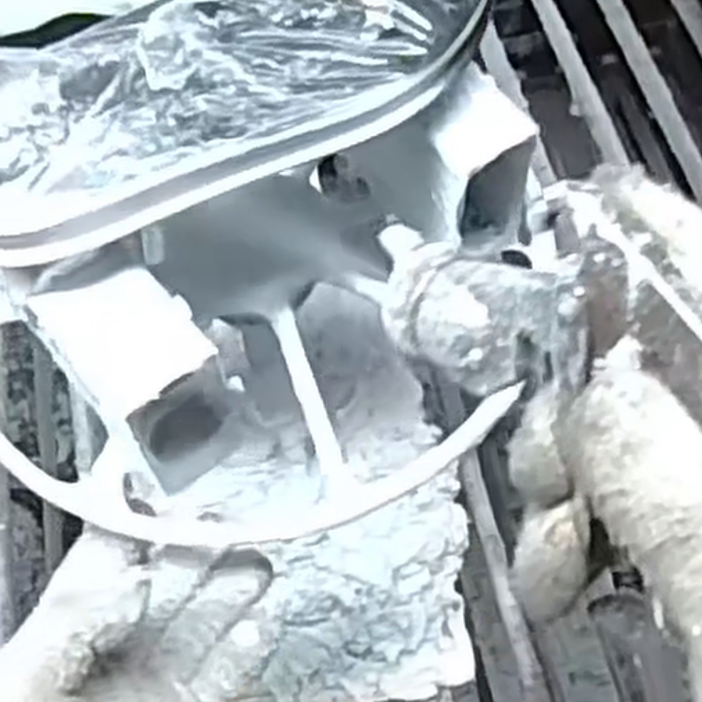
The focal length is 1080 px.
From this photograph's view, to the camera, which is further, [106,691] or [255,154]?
[106,691]

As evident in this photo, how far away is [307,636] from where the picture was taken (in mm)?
613

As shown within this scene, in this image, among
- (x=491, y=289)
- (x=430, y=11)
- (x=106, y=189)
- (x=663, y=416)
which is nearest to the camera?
(x=663, y=416)

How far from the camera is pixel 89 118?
1.264 feet

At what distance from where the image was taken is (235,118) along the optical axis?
385 millimetres

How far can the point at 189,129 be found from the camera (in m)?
0.383

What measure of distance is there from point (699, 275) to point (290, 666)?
0.449 metres

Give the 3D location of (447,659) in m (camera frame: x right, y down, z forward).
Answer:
(0.055, 0.173, 0.608)

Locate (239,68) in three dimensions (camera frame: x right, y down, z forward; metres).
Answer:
(-0.040, -0.103, 0.395)

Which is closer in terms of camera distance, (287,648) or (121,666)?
(121,666)

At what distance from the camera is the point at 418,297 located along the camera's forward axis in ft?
0.910

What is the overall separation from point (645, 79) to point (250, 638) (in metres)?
0.694

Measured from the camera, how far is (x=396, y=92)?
0.389 m

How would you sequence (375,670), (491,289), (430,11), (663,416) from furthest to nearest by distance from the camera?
1. (375,670)
2. (430,11)
3. (491,289)
4. (663,416)

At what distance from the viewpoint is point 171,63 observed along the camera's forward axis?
0.392 meters

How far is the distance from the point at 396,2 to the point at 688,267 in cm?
22.3

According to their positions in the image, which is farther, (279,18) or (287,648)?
(287,648)

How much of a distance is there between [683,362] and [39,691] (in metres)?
0.253

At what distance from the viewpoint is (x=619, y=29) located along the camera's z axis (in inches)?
38.65

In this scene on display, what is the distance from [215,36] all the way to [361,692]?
373 millimetres

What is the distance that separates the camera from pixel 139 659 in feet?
1.462

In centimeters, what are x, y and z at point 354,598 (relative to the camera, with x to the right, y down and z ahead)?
(0.2, 13.6, 59.6)

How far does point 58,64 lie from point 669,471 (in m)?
0.275
